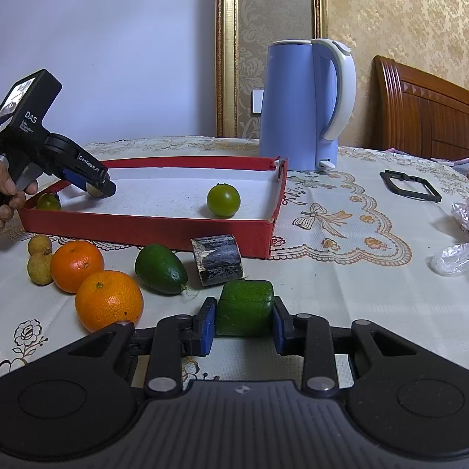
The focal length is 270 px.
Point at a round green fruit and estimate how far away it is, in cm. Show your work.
Pixel: (222, 201)
Edges: (206, 201), (240, 201)
Apparent size = 240 − 206 = 34 px
Real size ≈ 3.5 cm
Distance from the camera = focal length × real size / apparent size = 270 × 3.5 / 34 = 27.8 cm
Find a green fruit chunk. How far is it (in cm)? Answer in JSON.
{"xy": [245, 307], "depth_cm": 12.8}
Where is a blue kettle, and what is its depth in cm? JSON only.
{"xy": [302, 104], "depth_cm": 38.9}
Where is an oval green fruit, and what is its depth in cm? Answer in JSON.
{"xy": [161, 268], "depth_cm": 17.7}
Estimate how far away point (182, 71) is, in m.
0.888
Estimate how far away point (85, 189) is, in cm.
30.7
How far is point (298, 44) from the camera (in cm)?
34.4
